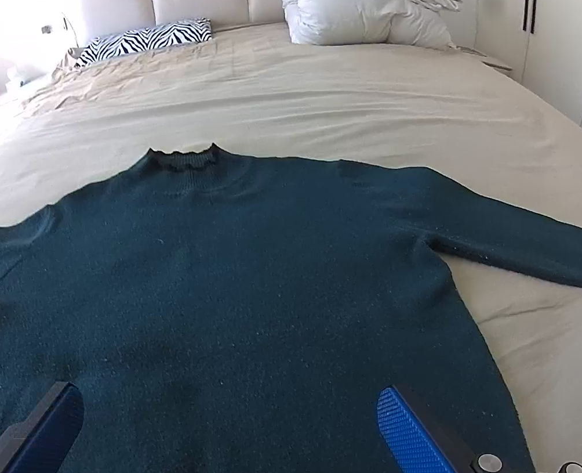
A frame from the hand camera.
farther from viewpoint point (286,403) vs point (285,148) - point (285,148)
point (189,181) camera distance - 43.0 cm
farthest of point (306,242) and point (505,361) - point (306,242)
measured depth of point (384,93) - 70.1 cm
